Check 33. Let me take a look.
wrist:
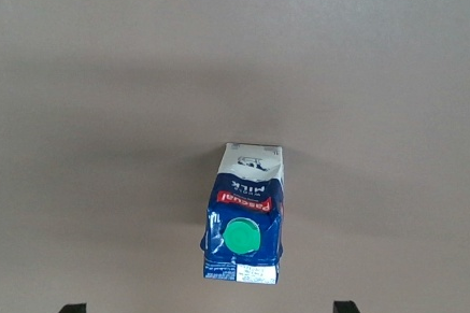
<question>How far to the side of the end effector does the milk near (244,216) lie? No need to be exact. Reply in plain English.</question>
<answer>The arm's lateral step to align the jaws with the milk near (244,216) is 19 millimeters right.</answer>
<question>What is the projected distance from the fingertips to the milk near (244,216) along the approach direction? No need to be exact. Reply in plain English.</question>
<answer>In the pointing direction, the distance still to close between the jaws and the milk near (244,216) is 223 millimeters.</answer>
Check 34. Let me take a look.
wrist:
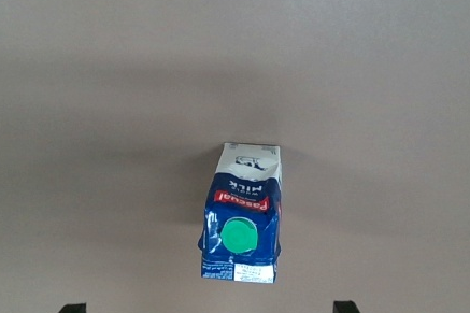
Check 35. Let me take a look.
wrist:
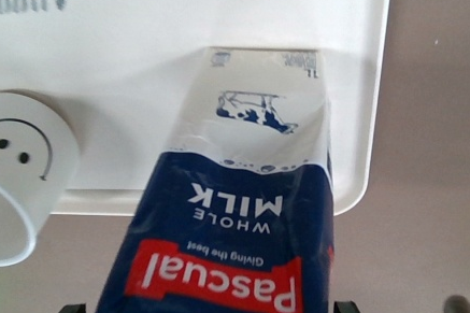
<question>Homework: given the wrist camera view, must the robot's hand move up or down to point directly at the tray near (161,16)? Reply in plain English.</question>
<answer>As shown by the wrist cam, the gripper reaches the tray near (161,16) in aim by moving up.</answer>
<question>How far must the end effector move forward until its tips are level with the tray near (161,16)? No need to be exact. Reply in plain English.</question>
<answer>Only counting the approach direction, the tray near (161,16) is forward of the fingertip plane by 109 millimeters.</answer>
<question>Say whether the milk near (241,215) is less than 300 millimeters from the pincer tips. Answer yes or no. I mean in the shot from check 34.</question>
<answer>Yes.</answer>
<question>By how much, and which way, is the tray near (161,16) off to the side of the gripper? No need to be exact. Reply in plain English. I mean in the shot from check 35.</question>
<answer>To line the gripper up with the tray near (161,16), it needs to move 35 millimeters left.</answer>
